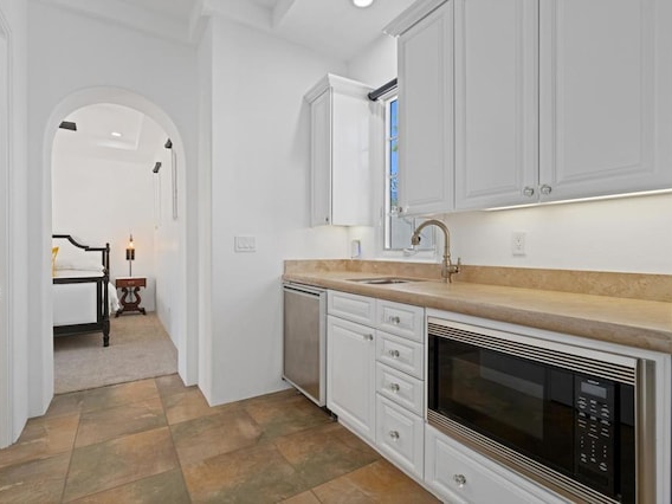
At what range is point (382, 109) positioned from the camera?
9.56 feet

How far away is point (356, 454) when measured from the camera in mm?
2036

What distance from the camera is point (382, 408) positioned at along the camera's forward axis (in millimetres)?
1916

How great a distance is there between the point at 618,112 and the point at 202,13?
2613mm

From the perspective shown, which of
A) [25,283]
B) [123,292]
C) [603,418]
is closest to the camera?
[603,418]

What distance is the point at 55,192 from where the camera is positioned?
6.11 meters

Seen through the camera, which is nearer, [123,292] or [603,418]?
[603,418]

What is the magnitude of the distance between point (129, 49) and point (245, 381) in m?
2.67

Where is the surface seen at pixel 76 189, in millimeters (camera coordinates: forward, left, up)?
(6286, 4543, 1083)

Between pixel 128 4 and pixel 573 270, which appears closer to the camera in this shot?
pixel 573 270

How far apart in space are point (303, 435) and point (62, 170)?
6.53 meters

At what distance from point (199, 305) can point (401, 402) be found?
1.88 meters

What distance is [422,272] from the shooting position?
2.48 metres

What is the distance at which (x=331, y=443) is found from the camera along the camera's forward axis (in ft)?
7.05

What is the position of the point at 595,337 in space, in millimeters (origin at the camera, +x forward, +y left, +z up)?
(1070, -735, -244)

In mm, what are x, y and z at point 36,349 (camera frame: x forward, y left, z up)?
(2407, 2016, -656)

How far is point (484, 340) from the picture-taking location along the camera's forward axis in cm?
142

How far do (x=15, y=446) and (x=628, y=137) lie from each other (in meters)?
3.25

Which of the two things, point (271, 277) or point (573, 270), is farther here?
point (271, 277)

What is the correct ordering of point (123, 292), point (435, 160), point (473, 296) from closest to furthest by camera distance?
point (473, 296), point (435, 160), point (123, 292)

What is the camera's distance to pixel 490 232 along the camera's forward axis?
2.07 metres

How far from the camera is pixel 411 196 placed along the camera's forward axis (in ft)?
6.84

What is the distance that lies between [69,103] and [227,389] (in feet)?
7.84
